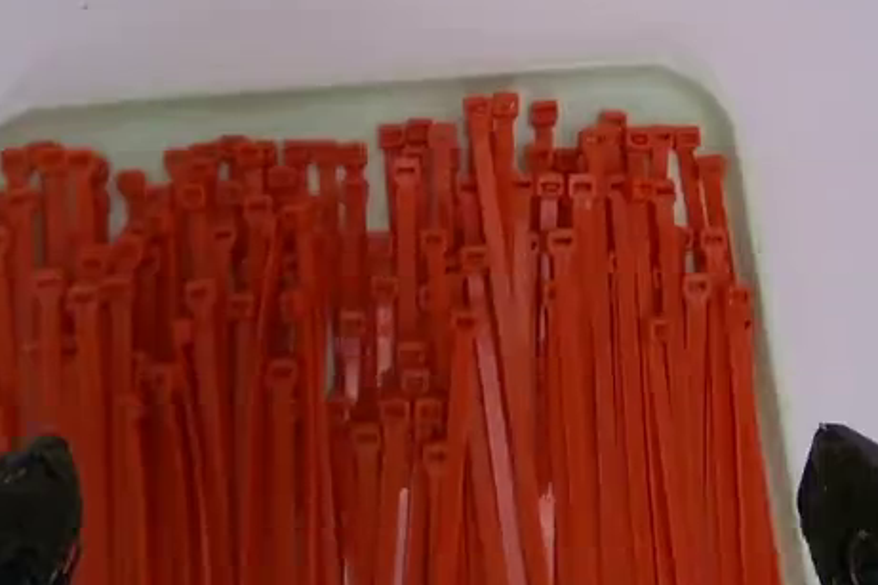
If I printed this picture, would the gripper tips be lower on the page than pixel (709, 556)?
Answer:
No
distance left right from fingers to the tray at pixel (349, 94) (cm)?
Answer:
Left 3.2 centimeters
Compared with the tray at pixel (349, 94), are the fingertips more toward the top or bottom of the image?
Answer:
Bottom
